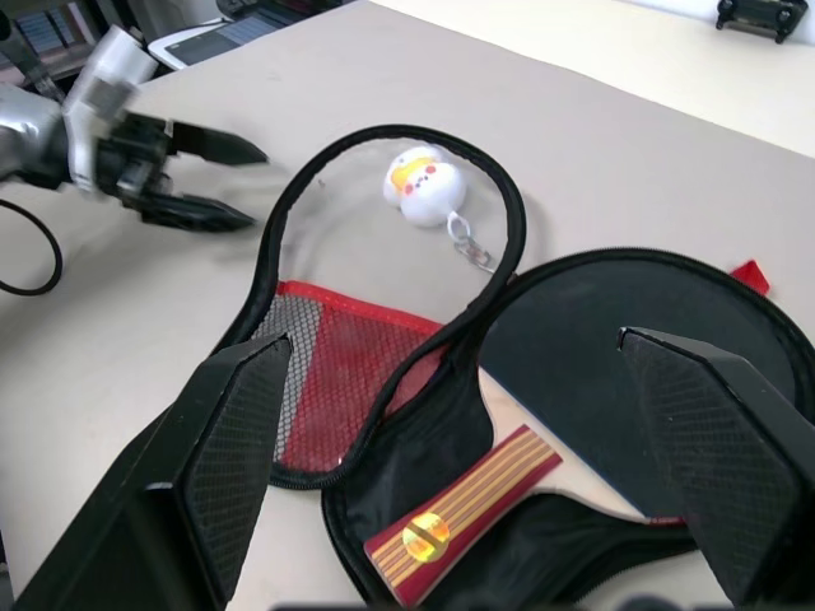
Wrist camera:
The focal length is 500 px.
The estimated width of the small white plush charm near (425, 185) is 60 mm.
